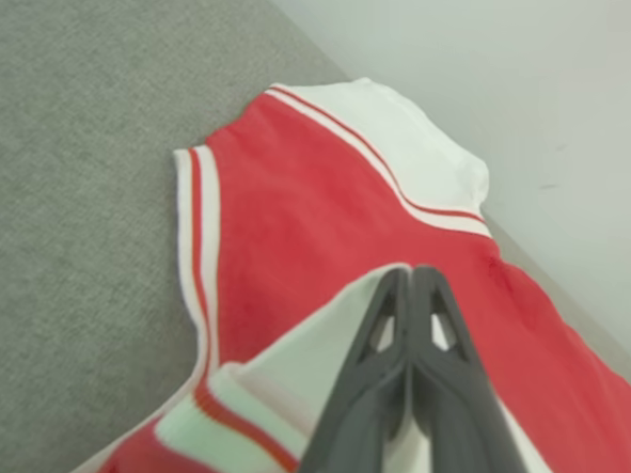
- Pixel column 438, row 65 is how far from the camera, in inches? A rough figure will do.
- The depth is 19 in.
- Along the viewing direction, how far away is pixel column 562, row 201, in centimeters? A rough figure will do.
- 53 cm.
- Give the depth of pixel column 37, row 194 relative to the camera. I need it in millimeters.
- Depth: 160 mm.
